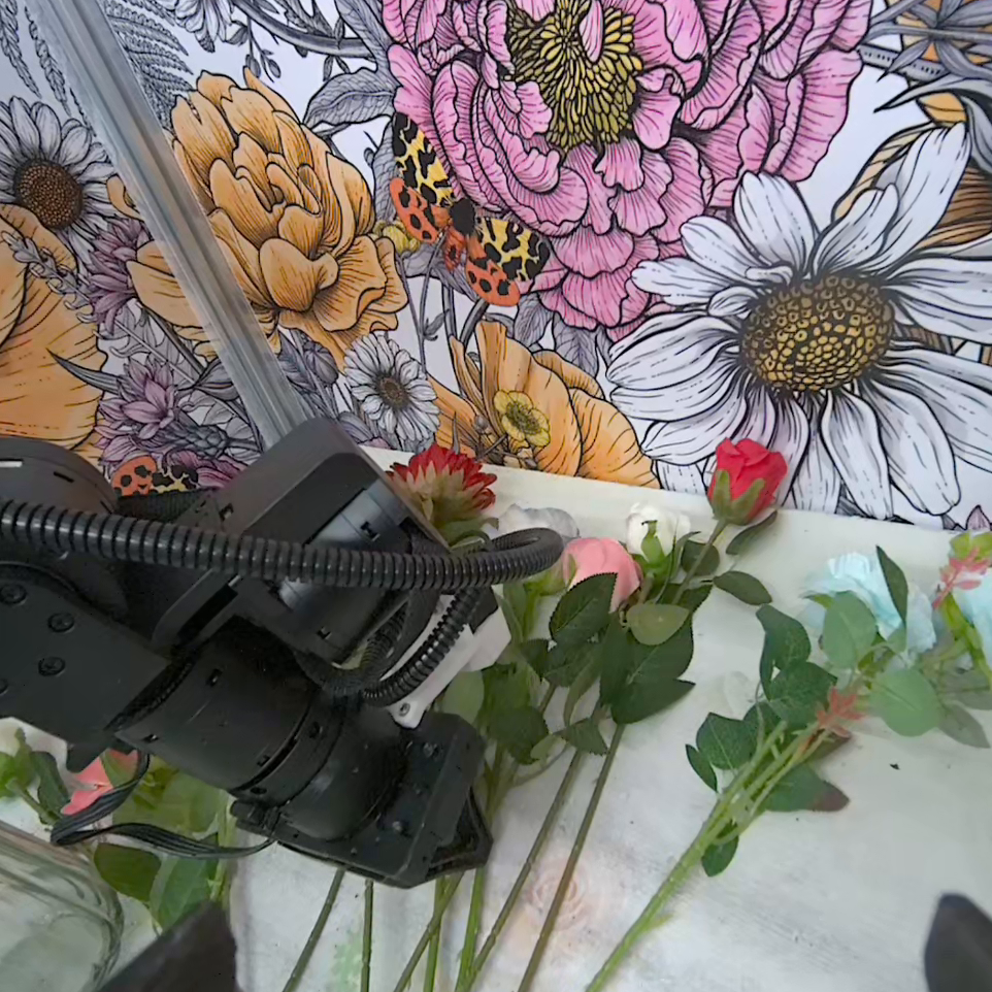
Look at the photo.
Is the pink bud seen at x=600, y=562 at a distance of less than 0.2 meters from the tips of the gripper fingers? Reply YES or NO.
NO.
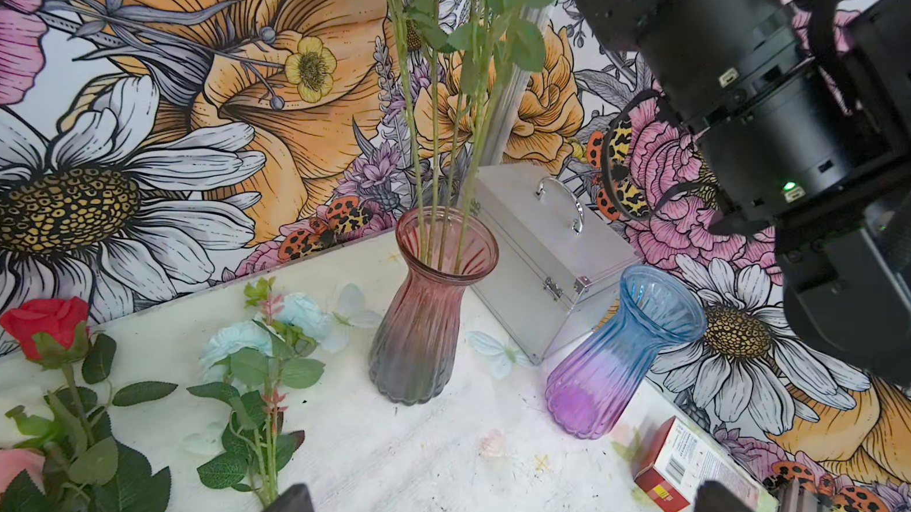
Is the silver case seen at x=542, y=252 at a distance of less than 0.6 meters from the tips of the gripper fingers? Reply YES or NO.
YES.
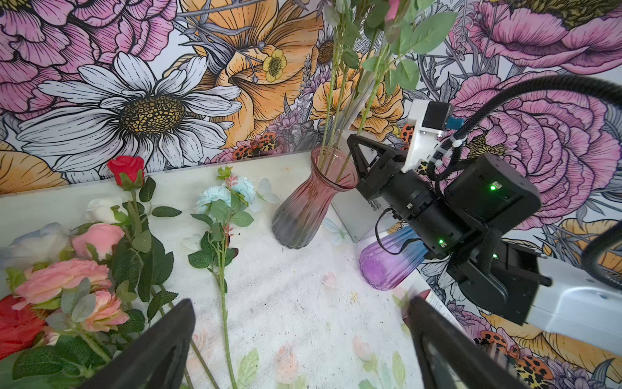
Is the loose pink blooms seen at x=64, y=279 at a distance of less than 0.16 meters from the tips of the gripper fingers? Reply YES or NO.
NO.
